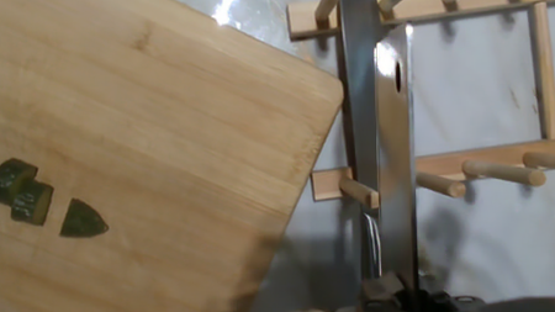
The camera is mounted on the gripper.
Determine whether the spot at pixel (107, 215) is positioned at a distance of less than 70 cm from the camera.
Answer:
yes
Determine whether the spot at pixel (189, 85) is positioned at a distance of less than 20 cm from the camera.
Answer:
no
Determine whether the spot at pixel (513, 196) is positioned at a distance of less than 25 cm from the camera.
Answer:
no
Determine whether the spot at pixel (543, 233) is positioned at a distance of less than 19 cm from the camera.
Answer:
no
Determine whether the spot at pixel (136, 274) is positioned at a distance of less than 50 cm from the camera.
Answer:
yes
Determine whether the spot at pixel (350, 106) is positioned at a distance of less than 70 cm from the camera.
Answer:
yes
